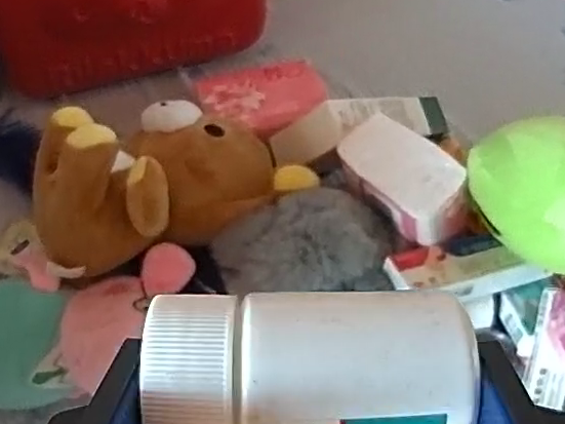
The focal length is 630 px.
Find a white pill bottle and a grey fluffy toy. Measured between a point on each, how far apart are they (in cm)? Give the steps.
White pill bottle: pixel (272, 382), depth ≈ 9.7 cm
Grey fluffy toy: pixel (323, 238), depth ≈ 39.9 cm
Offset across the image ≈ 1.3 cm
Depth offset = 39.9 − 9.7 = 30.2 cm
Distance = √(offset across the image² + depth offset²) = √(1.3² + 30.2²) = 30.2 cm
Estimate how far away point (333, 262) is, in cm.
40.1
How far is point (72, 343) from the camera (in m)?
0.358
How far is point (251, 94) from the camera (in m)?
0.576
